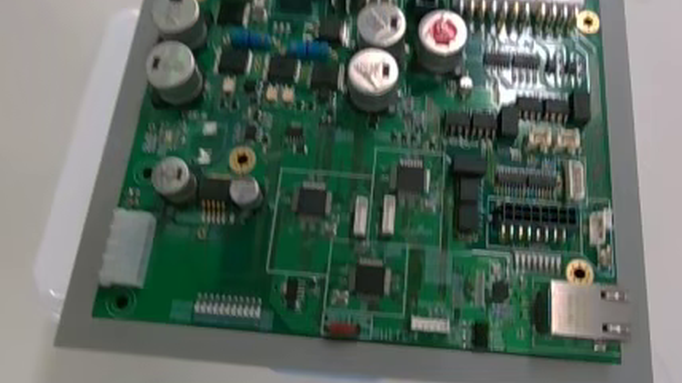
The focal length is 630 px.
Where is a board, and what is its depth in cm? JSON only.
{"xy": [431, 251], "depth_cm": 21.2}
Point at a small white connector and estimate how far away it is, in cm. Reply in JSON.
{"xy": [128, 248], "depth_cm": 20.3}
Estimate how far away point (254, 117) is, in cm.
22.9
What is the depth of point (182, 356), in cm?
19.8
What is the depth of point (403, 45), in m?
0.235
